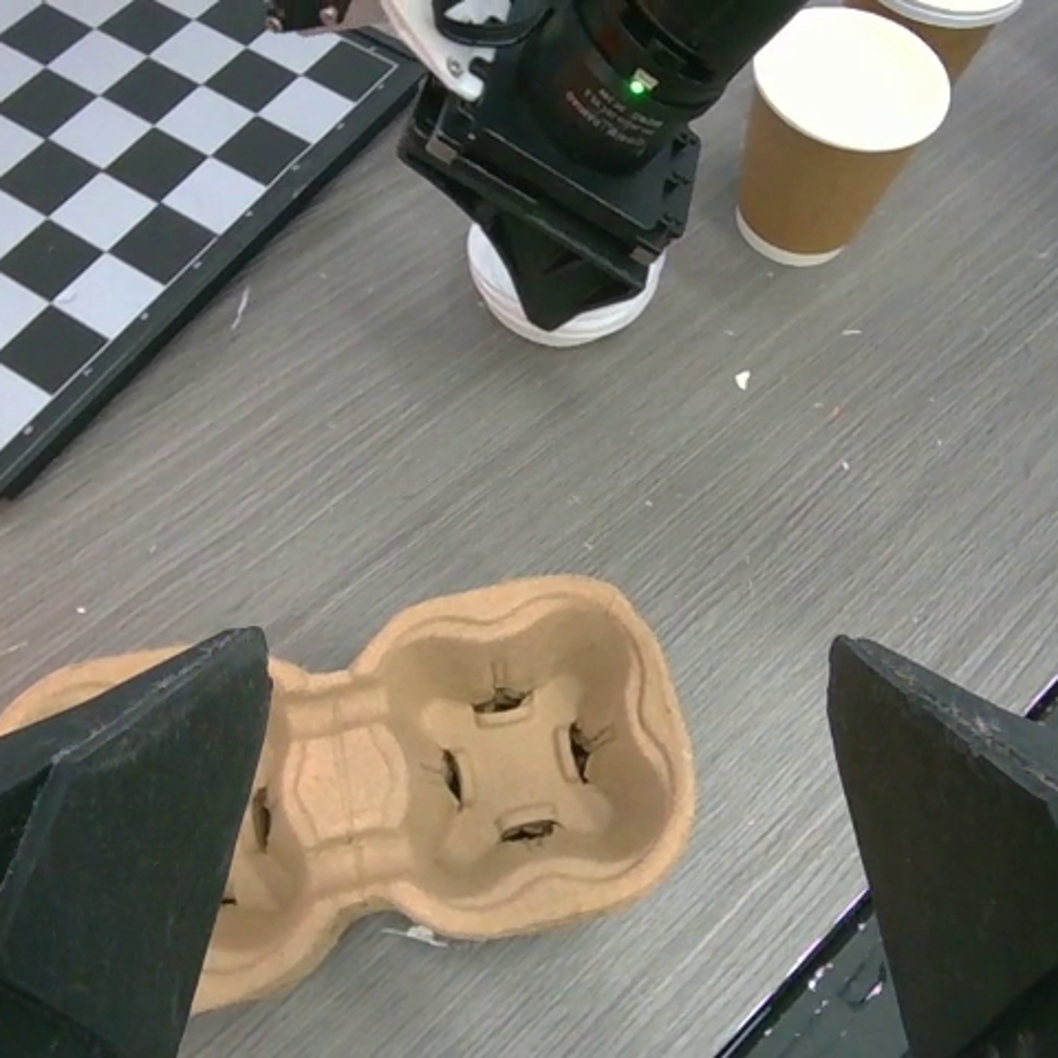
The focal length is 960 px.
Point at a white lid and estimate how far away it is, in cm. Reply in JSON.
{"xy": [851, 76], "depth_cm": 41.7}
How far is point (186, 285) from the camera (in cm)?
43.1
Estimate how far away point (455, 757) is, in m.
0.33
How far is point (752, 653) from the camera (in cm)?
39.8
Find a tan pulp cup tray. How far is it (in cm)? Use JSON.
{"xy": [474, 765], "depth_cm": 33.1}
